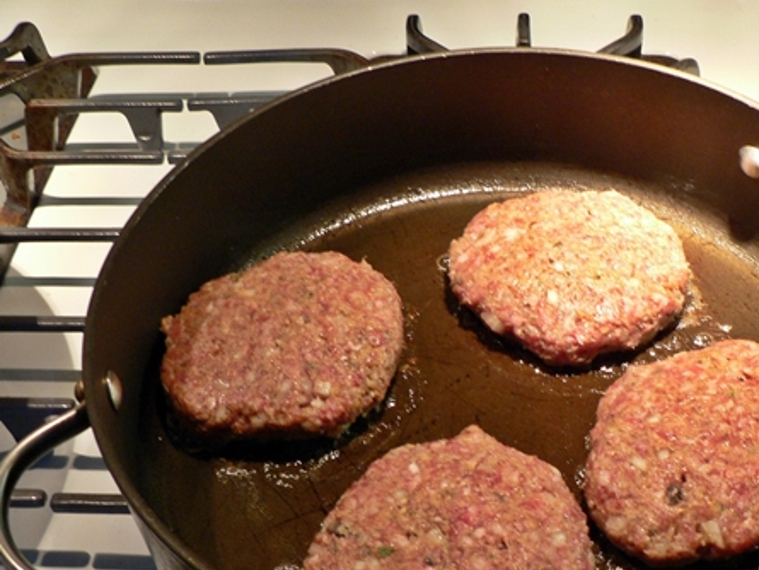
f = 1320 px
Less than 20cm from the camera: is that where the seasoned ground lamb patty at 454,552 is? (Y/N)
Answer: N
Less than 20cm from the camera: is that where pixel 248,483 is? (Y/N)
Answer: N
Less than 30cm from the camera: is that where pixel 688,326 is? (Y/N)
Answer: N
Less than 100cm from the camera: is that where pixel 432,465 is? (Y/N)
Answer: Y
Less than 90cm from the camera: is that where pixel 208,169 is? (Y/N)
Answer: Y
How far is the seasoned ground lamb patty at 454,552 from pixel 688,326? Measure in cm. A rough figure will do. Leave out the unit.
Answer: 15
